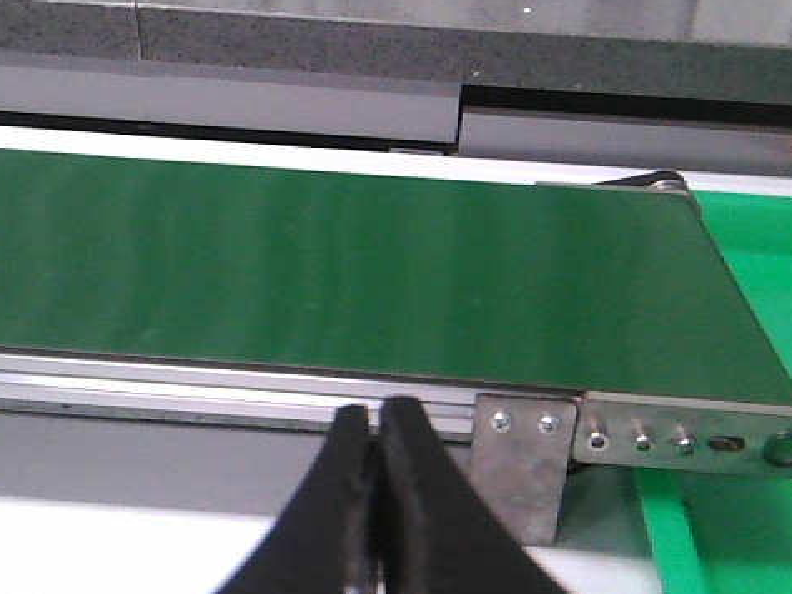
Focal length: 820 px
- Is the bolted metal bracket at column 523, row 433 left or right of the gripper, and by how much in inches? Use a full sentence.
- I need to move sideways to line up with the bolted metal bracket at column 523, row 433, and the move is 1.8 inches to the right.
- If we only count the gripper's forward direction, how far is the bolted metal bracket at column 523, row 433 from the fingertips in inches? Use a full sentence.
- In the gripper's forward direction, the gap from the tips to the bolted metal bracket at column 523, row 433 measures 5.4 inches.
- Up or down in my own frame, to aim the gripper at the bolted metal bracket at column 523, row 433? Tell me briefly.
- Go down.
